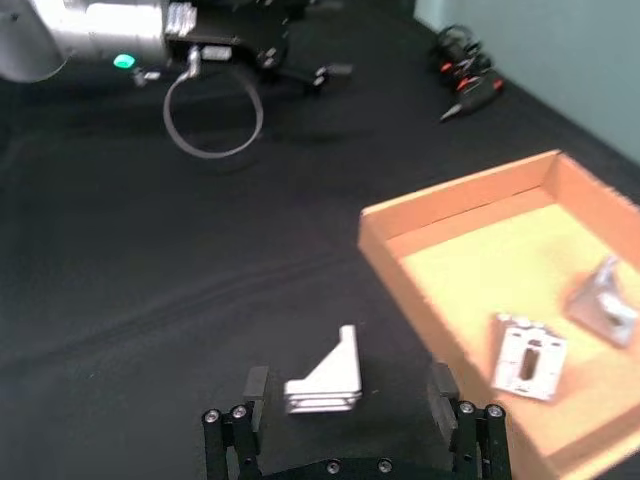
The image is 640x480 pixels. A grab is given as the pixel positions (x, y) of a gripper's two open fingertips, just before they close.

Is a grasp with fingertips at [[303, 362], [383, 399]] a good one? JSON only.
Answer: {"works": true}

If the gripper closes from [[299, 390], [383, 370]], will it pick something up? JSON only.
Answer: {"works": false, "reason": "finger_hits_object"}

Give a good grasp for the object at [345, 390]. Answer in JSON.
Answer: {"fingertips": [[321, 332], [341, 433]]}

